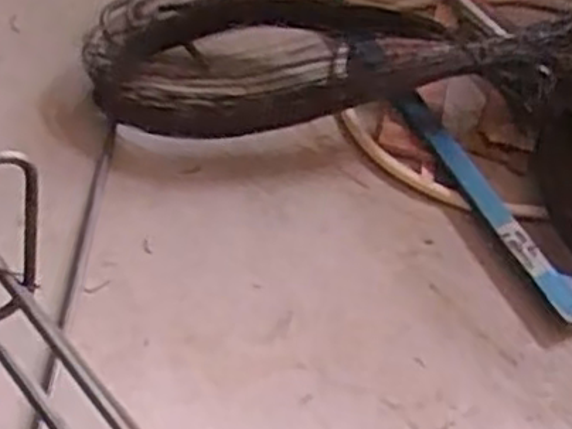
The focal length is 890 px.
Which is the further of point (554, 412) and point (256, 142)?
point (256, 142)

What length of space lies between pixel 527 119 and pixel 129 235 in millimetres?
335

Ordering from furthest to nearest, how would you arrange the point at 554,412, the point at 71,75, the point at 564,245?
the point at 71,75 → the point at 564,245 → the point at 554,412

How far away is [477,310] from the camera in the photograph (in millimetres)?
644

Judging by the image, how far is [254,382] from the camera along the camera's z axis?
613 mm

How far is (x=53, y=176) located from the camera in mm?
703

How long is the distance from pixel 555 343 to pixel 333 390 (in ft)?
0.54

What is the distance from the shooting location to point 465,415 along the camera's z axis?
0.60 meters

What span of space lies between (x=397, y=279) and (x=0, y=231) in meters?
0.29

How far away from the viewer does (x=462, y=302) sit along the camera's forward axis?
2.135 ft

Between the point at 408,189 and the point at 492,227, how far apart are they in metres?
0.08

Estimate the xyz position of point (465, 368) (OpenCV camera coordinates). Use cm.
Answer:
(12.4, 10.7, 61.6)

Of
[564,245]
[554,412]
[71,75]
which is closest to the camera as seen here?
[554,412]

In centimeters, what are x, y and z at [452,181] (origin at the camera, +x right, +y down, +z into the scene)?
(13.4, -2.6, 71.3)

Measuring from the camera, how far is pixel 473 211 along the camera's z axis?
70.0 cm

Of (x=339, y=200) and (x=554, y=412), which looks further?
(x=339, y=200)

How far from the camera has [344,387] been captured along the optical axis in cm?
61.0

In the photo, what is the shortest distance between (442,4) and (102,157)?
349 mm

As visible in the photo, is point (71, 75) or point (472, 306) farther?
point (71, 75)

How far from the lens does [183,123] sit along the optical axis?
27.60 inches

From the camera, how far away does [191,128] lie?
27.59 inches

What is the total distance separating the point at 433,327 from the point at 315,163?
0.558ft

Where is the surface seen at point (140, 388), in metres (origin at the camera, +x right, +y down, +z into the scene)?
(-0.098, 0.117, 0.609)
